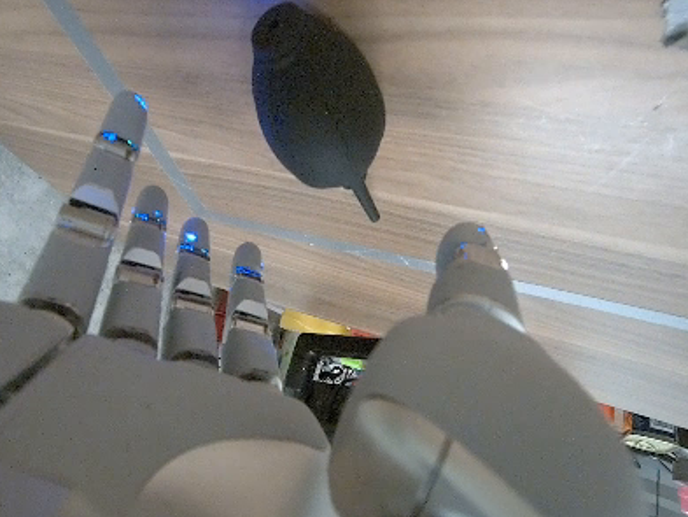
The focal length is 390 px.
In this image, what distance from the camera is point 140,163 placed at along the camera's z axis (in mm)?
312

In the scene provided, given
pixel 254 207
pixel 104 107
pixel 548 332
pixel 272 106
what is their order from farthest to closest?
pixel 548 332, pixel 254 207, pixel 104 107, pixel 272 106

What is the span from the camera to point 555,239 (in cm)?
26.3

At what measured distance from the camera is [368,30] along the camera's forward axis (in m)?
0.17

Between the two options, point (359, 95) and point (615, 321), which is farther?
point (615, 321)

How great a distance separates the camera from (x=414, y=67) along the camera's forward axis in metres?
0.18

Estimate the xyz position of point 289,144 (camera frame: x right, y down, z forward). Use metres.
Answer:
(-0.024, -0.044, 0.162)

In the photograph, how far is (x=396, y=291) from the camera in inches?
15.95

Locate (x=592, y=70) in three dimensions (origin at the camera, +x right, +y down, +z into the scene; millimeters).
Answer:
(89, -64, 165)

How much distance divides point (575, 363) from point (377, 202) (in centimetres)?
30.4

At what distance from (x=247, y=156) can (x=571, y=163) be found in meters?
0.18

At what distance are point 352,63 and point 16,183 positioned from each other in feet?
1.39

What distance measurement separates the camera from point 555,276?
11.89 inches

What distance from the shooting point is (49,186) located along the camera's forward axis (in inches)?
16.47

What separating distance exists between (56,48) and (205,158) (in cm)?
10.9

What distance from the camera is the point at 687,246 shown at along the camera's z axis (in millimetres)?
239

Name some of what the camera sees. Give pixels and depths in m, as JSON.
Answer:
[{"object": "black bulb-shaped pipette", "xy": [319, 97], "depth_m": 0.149}, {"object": "counter", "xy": [562, 141], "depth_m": 0.196}]

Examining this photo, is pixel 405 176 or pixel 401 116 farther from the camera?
pixel 405 176
